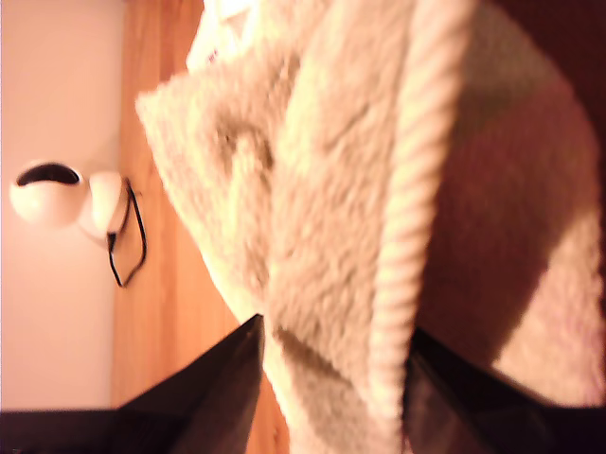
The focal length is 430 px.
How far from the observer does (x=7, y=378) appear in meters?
0.462

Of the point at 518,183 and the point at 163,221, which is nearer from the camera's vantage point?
the point at 518,183

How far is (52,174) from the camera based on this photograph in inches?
19.09

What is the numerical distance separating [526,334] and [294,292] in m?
0.060

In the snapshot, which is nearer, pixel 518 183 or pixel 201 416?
pixel 201 416

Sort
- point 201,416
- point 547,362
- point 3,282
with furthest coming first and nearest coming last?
point 3,282 > point 547,362 > point 201,416

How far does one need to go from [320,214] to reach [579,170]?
63 mm

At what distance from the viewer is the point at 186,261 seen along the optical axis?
34.5 cm

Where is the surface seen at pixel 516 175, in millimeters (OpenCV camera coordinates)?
(51, -15, 108)

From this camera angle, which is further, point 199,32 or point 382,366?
point 199,32

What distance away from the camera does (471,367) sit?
9.4 cm

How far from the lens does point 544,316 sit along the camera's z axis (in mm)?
108

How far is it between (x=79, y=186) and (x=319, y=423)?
0.477 metres

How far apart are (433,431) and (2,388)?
0.523 meters

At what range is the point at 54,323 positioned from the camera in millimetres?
503

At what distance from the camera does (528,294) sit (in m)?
0.110

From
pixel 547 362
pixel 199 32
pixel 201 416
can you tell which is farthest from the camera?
pixel 199 32

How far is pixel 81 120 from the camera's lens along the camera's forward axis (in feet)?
1.948

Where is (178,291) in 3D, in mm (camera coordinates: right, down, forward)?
(-111, 46, 351)

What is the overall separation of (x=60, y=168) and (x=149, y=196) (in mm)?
130

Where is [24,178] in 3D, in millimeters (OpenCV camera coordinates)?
(-321, -64, 477)

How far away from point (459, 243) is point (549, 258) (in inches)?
0.84

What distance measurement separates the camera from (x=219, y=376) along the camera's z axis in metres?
0.092
